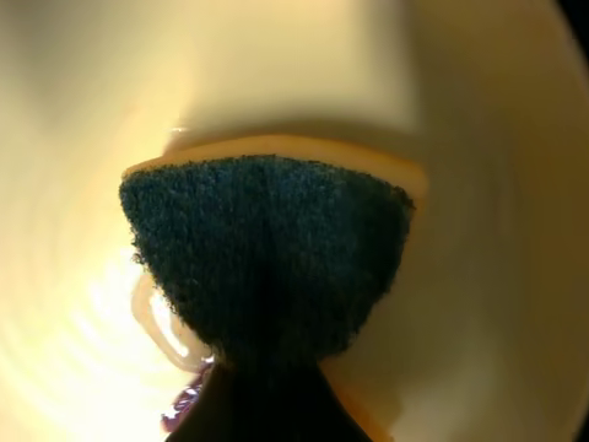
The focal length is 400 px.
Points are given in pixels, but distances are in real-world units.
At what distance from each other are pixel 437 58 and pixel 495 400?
0.263ft

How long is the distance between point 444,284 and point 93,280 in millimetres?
84

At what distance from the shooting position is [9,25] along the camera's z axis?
8.1cm

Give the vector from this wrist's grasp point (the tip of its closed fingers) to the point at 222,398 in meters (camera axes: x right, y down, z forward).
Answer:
(-0.002, -0.004, -0.028)

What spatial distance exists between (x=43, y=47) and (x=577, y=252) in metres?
0.129

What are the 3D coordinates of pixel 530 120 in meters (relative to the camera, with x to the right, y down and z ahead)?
(0.051, -0.022, 0.092)

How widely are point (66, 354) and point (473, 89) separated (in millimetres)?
114

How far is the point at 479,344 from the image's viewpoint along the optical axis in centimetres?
9.8

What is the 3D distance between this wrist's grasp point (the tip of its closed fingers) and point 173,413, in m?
0.025

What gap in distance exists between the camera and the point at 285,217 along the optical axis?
0.259 ft

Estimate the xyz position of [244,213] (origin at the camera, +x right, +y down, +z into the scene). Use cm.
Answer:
(-1.0, -0.2, 7.9)

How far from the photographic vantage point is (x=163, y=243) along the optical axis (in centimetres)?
8.2

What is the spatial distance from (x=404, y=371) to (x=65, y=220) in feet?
0.293

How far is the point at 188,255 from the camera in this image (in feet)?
0.266

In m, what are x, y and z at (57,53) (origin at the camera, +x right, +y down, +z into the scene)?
(-0.053, -0.038, 0.084)

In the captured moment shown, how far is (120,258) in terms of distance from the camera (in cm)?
9.3

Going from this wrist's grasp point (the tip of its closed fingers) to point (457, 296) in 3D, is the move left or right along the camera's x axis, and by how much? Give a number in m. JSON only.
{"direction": "right", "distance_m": 0.047}

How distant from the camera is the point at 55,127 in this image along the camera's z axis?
87 millimetres

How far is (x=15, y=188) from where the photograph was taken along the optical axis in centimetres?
8.8

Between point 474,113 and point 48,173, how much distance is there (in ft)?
0.324

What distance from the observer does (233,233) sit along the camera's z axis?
7.9cm
